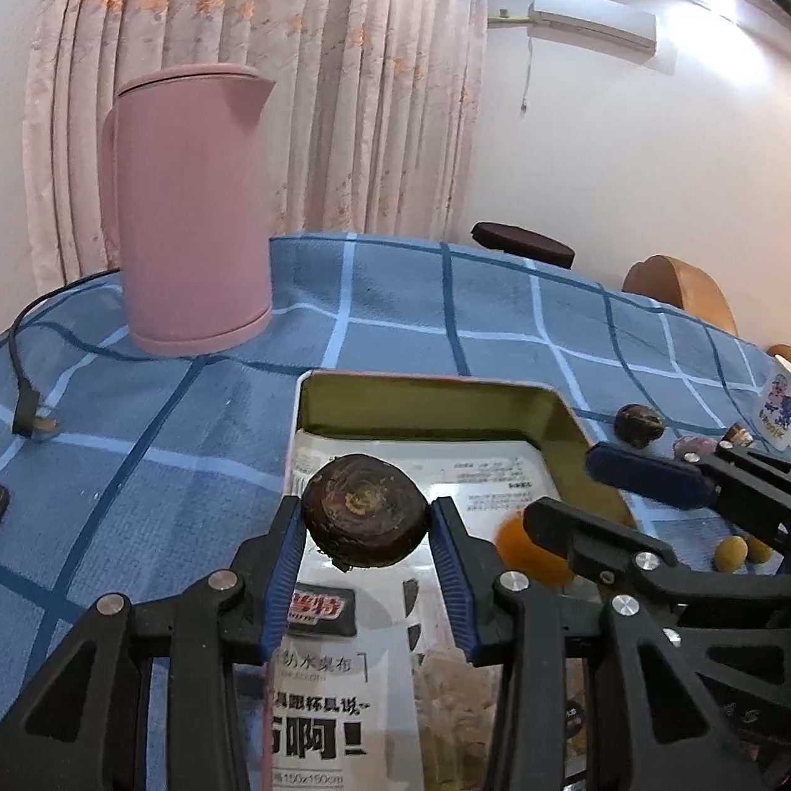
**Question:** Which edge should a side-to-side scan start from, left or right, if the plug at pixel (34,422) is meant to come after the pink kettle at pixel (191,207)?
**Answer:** Right

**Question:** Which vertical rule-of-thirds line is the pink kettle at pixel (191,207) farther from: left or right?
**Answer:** Right

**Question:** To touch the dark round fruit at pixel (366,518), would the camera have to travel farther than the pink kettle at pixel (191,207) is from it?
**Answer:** No

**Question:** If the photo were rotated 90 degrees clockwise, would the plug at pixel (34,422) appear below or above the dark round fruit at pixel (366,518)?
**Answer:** Above

